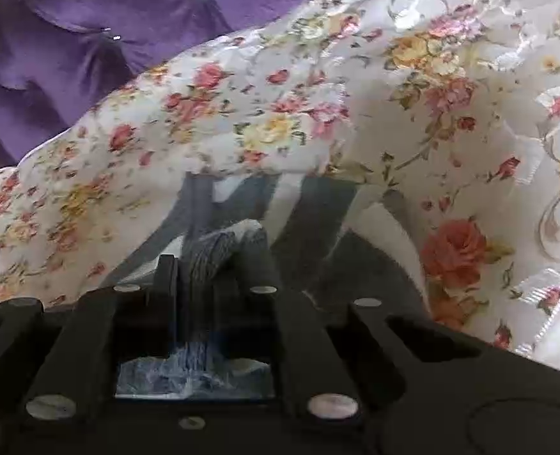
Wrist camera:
Query: Are the camera and the floral cover at (509,59) less than 14 cm apart? Reply YES or NO.
Result: NO
Query: Which one is more distant from the lens: point (536,101) or point (109,68)? Answer in a sentence.
Result: Point (109,68) is further away.
Query: How much distance separates the camera from point (422,153)? Answer in a sentence.
Result: The camera is 18 cm from point (422,153).
Query: If I'm looking through this camera, how far away is point (373,73)? Tell me briefly.
Result: About 22 cm from the camera.
